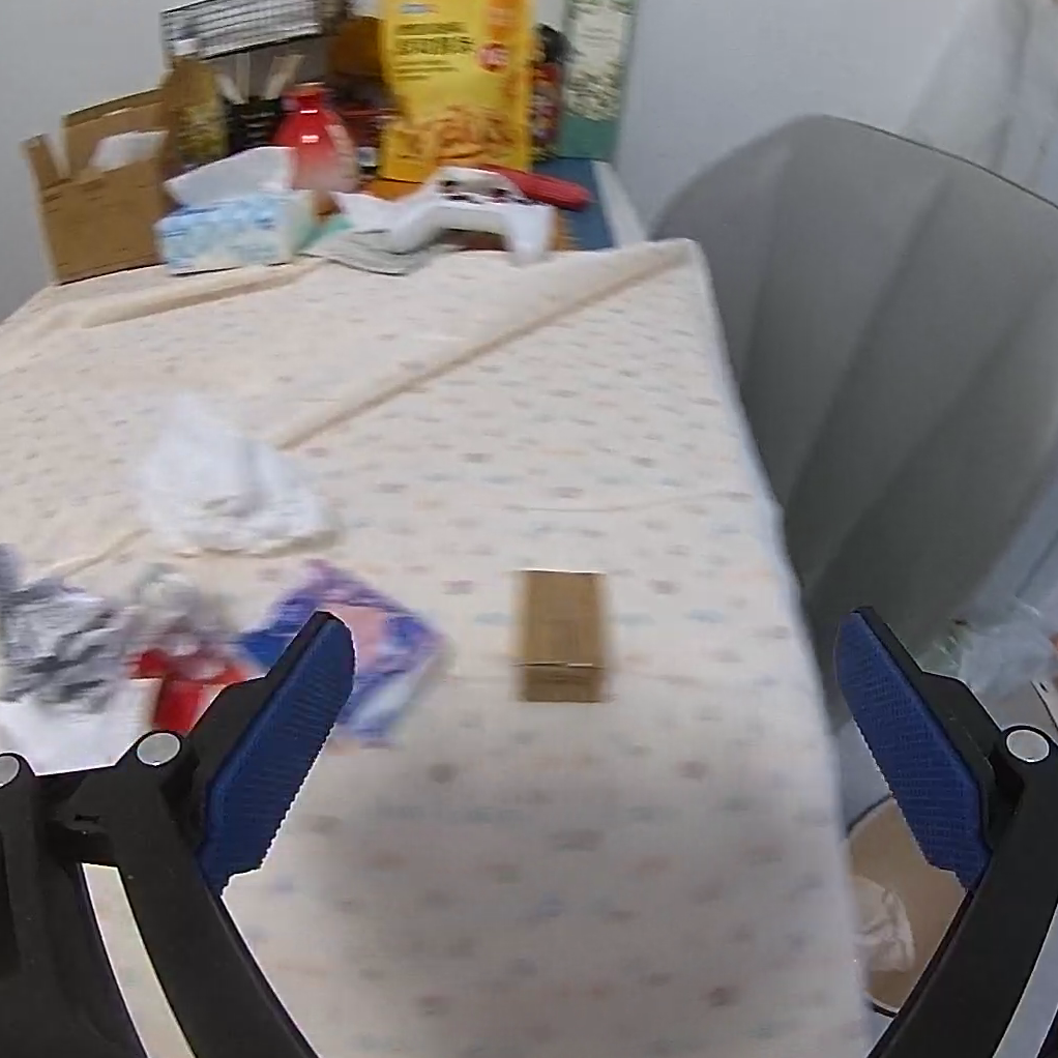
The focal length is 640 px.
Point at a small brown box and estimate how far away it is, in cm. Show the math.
Position in the image: (560, 634)
Edges: (517, 636), (607, 638)
Size in pixels = sqrt((607 - 517)^2 + (638 - 636)^2) = 90 px
Physical size: about 3.3 cm
Depth = focal length * physical size / size in pixels = 640 * 3.3 / 90 = 23.5 cm
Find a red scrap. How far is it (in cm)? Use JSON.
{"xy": [177, 680], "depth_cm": 19.6}
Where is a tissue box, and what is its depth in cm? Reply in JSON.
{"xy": [234, 230], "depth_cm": 48.1}
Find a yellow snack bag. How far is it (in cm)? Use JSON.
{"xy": [462, 69], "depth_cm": 66.3}
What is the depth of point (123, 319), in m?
0.43
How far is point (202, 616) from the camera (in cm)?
20.4
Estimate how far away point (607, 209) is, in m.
0.69
